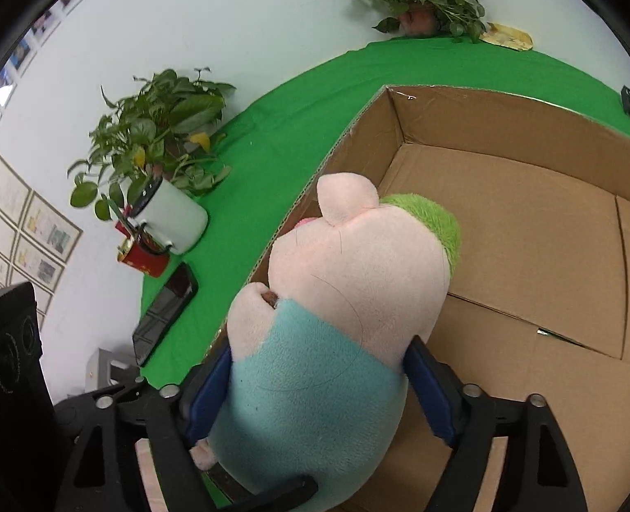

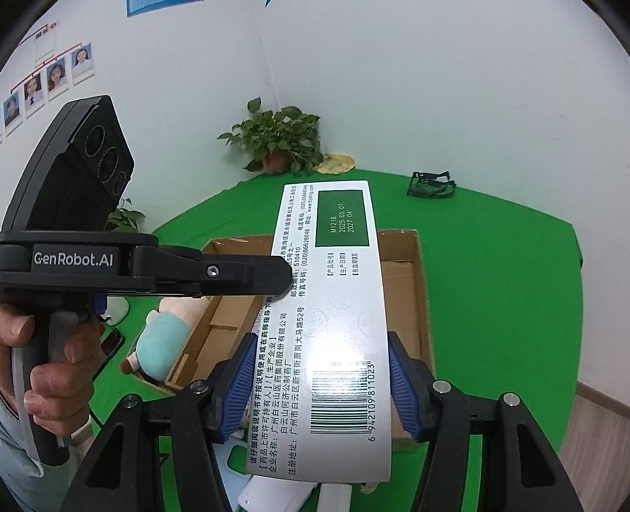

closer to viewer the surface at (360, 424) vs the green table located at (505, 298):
The surface at (360, 424).
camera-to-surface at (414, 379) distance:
80 mm.
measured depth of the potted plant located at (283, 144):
1075 mm.
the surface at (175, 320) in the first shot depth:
345 mm.
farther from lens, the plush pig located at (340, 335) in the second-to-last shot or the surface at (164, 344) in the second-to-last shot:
The surface at (164, 344) in the second-to-last shot.
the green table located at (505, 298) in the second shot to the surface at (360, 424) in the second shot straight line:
545 mm.
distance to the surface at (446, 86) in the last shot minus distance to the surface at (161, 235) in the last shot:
-407 mm.
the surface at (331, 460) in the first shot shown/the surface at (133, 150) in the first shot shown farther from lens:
The surface at (133, 150) in the first shot shown.
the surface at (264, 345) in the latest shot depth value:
113 mm.
